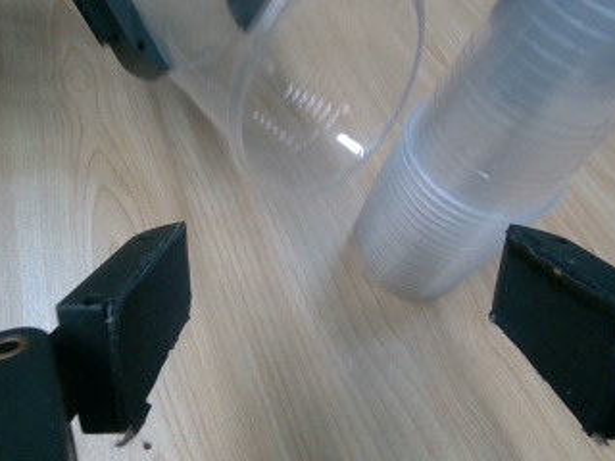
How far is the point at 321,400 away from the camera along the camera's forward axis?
204 millimetres

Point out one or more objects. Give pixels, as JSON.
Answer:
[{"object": "single cup", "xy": [318, 87]}]

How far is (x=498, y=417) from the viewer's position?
213mm

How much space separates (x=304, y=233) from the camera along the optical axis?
0.248 m

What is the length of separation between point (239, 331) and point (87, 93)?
0.626ft

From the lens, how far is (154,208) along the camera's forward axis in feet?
0.785

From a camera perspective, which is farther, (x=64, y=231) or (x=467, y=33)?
(x=467, y=33)

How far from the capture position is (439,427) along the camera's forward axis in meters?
0.206

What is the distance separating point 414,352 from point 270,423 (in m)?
0.084

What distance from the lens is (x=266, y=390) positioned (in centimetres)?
20.1

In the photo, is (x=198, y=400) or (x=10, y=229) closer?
(x=198, y=400)

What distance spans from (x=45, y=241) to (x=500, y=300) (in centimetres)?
22.2

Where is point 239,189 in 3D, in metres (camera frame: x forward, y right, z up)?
(0.255, -0.042, 0.025)

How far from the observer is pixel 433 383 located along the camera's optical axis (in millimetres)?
216

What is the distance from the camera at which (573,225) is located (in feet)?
0.934

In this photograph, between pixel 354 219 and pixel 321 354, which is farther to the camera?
pixel 354 219

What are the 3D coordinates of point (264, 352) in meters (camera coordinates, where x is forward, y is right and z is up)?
(0.210, -0.022, -0.061)
